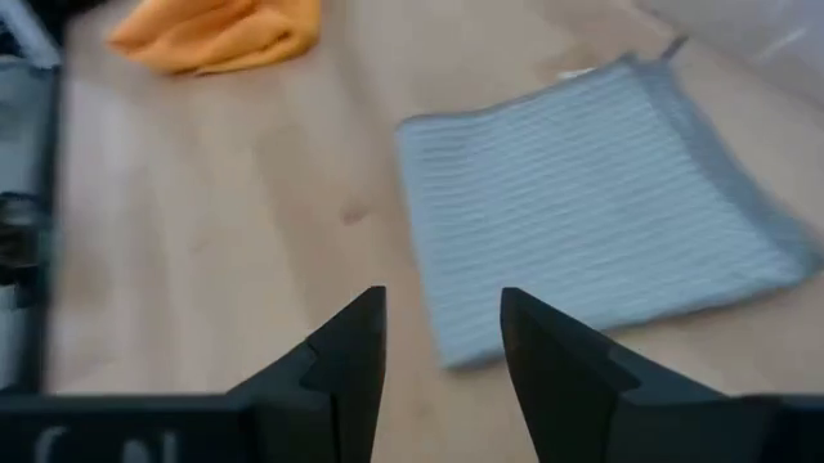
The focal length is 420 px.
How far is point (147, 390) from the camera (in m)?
0.273
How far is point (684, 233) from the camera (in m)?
0.243
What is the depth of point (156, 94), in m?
0.447
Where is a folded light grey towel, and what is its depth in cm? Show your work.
Position in the image: (605, 199)
Edges: (413, 243), (740, 165)
Apparent size = sqrt((740 - 413)^2 + (243 - 165)^2) = 336 px
Physical size ≈ 20.9 cm
Distance = focal length * physical size / apparent size = 420 * 20.9 / 336 = 26.1 cm
